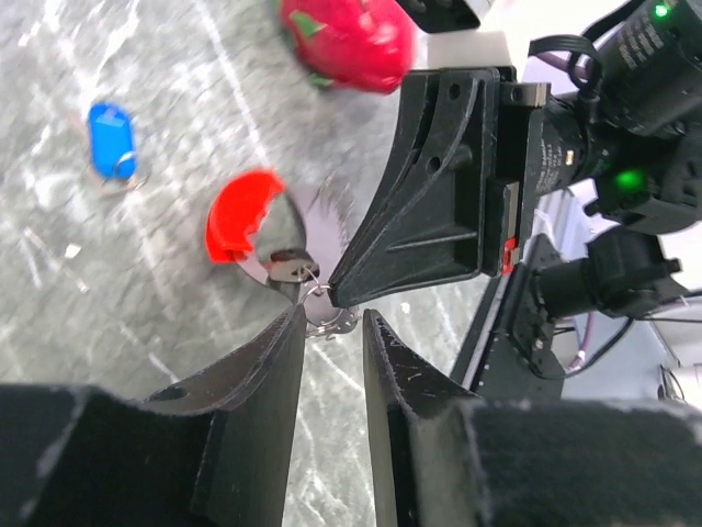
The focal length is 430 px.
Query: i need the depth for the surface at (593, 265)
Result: The camera is 45.7 centimeters from the surface at (593, 265).
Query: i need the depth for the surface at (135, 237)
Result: The camera is 23.7 centimeters from the surface at (135, 237).
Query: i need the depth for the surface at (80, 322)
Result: The camera is 20.8 centimeters from the surface at (80, 322).
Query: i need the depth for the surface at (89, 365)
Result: The camera is 20.5 centimeters from the surface at (89, 365).
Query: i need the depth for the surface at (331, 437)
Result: The camera is 28.1 centimeters from the surface at (331, 437).
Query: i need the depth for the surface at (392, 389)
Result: The camera is 8.1 centimeters from the surface at (392, 389).
